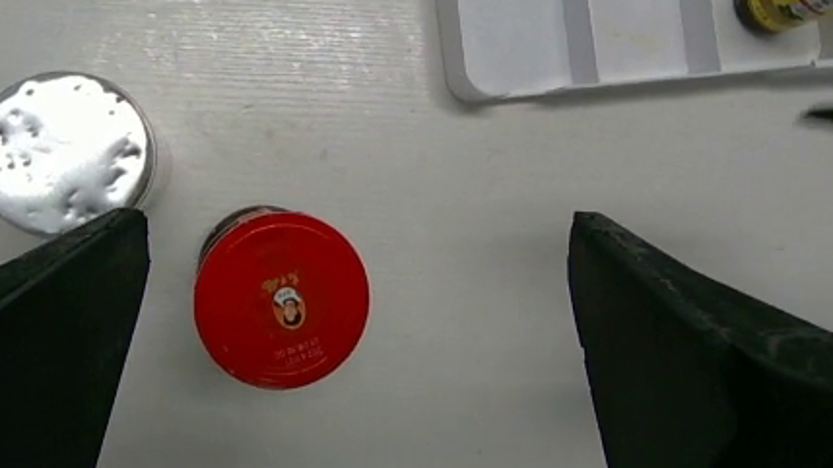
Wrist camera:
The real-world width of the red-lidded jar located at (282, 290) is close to 6.4 cm.
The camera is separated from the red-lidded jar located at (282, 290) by 28.5 cm.
